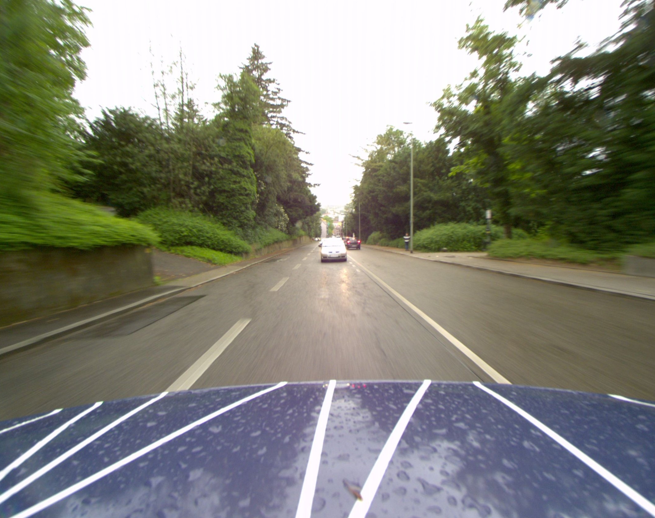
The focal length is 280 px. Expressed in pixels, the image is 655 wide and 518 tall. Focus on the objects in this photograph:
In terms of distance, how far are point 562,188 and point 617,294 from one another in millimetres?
5343

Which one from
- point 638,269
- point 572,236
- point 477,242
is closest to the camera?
point 638,269

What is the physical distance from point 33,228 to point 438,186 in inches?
1073

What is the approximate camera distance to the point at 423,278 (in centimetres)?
1034

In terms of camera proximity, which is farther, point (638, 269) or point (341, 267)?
point (341, 267)

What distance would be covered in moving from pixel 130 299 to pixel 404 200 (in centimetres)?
2528

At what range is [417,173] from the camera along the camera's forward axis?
26746 millimetres

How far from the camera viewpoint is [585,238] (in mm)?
9447

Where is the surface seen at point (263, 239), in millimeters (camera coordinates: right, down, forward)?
(-5930, -1888, 26210)

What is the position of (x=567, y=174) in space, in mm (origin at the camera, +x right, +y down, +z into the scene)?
(7975, -2815, 8957)

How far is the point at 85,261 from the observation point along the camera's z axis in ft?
23.8

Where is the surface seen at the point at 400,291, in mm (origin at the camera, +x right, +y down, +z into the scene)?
(2155, 946, 8240)

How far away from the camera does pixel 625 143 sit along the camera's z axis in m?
7.49

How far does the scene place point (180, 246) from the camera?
56.3 feet

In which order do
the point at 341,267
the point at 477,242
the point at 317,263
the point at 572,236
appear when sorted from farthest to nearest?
the point at 477,242 → the point at 317,263 → the point at 341,267 → the point at 572,236

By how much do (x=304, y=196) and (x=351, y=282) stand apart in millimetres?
34707

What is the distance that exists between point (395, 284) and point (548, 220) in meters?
7.27

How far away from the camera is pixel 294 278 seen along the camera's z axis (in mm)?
11912

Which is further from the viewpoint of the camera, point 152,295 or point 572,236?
point 572,236

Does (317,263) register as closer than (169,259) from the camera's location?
No

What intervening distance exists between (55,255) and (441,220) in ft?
83.8

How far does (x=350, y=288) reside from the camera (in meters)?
9.16

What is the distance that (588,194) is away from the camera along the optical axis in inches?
355
